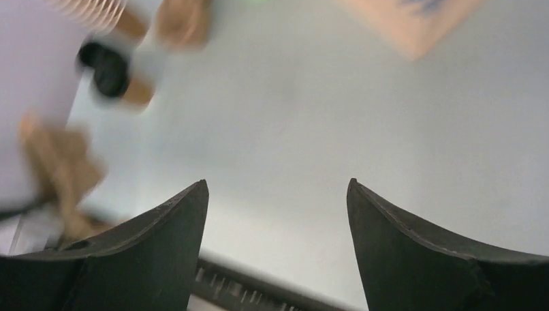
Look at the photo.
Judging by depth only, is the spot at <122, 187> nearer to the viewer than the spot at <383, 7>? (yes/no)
no
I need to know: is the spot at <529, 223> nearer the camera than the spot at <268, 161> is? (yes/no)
yes
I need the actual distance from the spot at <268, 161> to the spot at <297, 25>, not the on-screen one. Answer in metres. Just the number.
0.256
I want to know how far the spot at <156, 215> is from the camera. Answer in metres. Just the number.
0.099
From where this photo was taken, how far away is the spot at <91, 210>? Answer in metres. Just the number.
0.654
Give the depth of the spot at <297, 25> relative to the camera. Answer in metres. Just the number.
0.538
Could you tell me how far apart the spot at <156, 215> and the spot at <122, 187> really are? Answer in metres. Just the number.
0.605
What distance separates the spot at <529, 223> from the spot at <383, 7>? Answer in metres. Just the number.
0.373
